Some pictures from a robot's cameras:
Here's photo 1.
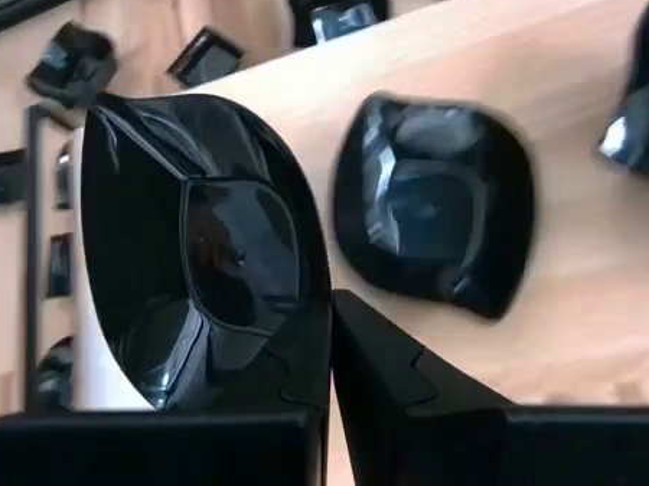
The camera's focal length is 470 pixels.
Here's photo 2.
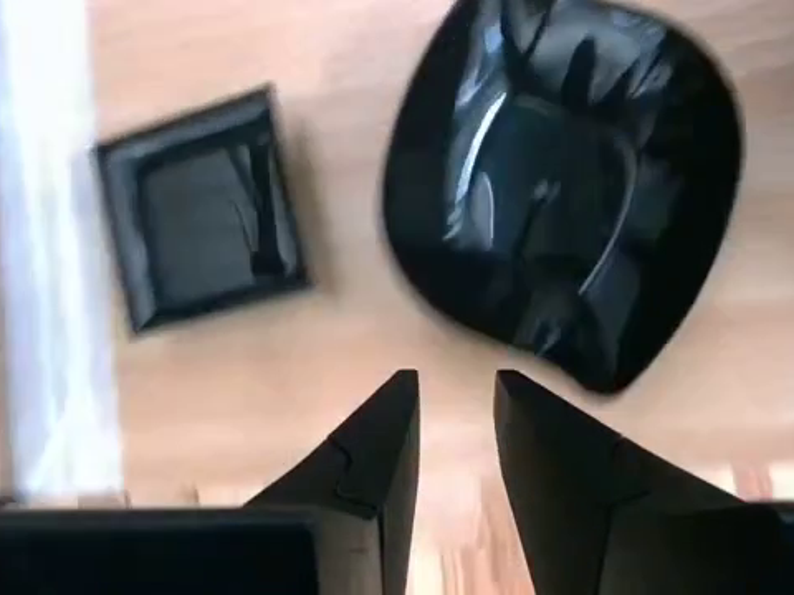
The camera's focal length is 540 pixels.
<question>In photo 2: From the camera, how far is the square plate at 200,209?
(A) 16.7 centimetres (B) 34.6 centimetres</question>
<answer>(A) 16.7 centimetres</answer>
